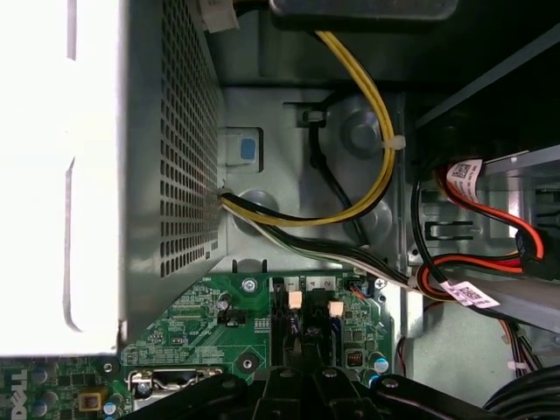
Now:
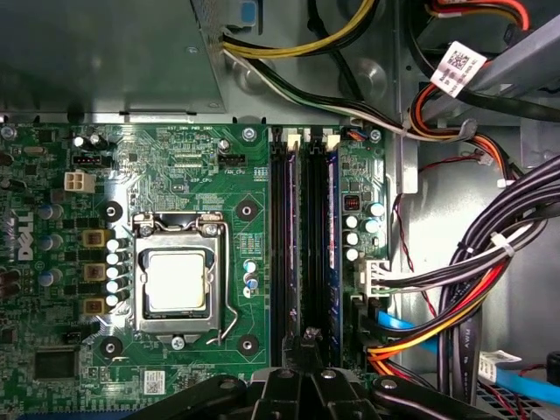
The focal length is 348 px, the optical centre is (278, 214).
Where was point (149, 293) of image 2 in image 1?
out of view
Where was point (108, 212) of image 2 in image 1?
[105, 368]
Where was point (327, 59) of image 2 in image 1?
[331, 195]
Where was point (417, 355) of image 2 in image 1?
out of view
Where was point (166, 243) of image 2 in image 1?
hidden
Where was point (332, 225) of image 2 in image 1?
hidden
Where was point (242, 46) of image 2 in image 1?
[243, 208]
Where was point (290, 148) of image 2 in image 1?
[292, 307]
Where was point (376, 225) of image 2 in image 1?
hidden
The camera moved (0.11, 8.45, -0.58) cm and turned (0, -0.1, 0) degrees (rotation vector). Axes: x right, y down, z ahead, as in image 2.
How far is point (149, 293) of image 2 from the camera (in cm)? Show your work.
In image 1: out of view, so can't triangulate
Depth by eye ≈ 18.7 cm
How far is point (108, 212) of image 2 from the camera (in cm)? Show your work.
In image 1: (105, 368)
Lens distortion: small
With the camera's turn undone = (105, 368) rotated by (0, 0.1, 0) degrees = (106, 368)
Parallax in y = 368 - 212 = 156 px
Pixels from centre = 368 - 214 = 154 px
Depth = (focal length × move down - pixels from centre × move ahead) / parallax = (348 × 8.45 - 154 × (-0.58)) / 156 = (2940.6 - (-89.32)) / 156 = 3029.92 / 156 = 19.4 cm
